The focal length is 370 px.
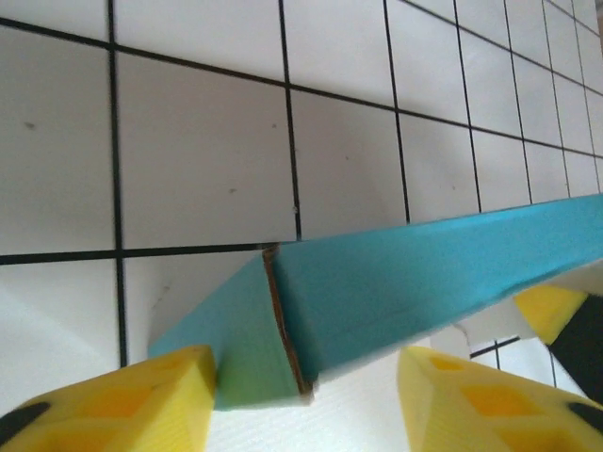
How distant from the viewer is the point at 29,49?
15.9 centimetres

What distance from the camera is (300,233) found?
0.743 feet

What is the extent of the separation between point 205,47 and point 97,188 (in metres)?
0.099

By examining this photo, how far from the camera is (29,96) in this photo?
157mm

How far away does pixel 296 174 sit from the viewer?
0.753 feet

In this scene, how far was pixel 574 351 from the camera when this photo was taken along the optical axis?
0.188m

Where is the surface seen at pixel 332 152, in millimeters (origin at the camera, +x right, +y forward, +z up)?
(21, 248, 50)

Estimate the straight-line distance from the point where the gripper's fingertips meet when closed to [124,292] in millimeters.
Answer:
111

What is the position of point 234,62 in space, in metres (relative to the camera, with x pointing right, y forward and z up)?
(-0.038, 0.214, 0.096)

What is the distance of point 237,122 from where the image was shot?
0.211m

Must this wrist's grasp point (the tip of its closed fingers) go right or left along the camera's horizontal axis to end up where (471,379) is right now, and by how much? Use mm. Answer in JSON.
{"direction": "right", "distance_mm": 32}

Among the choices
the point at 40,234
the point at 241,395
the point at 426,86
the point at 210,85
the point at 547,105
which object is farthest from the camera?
the point at 547,105

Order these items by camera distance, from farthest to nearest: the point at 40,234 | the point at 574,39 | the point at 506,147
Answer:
the point at 574,39 → the point at 506,147 → the point at 40,234

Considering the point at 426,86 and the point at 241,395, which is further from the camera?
the point at 426,86

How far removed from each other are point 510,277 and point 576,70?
57.3 cm

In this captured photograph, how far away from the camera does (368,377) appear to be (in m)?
0.243

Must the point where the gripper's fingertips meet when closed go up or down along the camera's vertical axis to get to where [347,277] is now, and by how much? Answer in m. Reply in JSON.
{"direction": "up", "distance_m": 0.024}

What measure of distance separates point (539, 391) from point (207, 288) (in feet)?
0.502

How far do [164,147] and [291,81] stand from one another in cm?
9.5

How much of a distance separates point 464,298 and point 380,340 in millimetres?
28

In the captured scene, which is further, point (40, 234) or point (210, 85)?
point (210, 85)

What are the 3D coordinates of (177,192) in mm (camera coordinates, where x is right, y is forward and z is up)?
(-62, 188, 18)

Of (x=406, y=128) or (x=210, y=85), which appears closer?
(x=210, y=85)

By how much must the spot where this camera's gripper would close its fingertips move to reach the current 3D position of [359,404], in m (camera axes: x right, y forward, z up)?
(0.037, 0.142, -0.078)

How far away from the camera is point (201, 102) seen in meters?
0.200

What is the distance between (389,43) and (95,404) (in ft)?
1.011

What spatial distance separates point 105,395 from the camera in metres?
0.069
